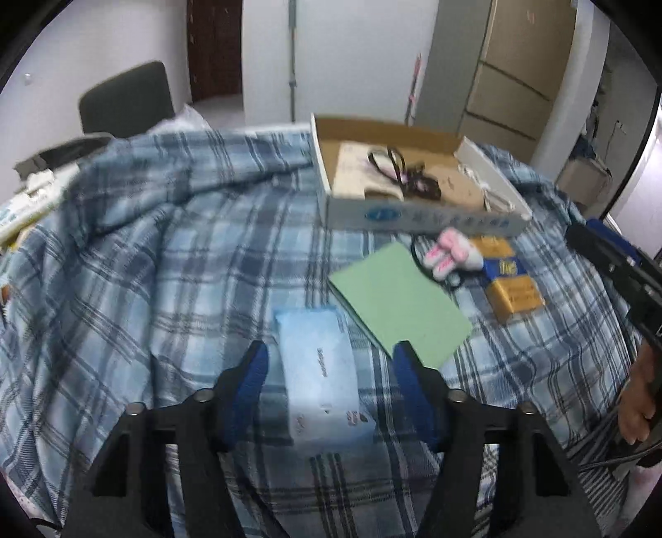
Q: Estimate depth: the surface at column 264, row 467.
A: approximately 0.104 m
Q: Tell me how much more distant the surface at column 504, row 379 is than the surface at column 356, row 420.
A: approximately 0.039 m
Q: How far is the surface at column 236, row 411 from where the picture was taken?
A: approximately 0.071 m
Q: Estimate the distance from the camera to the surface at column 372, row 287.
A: approximately 0.174 m
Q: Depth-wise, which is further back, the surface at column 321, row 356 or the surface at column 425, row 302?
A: the surface at column 425, row 302
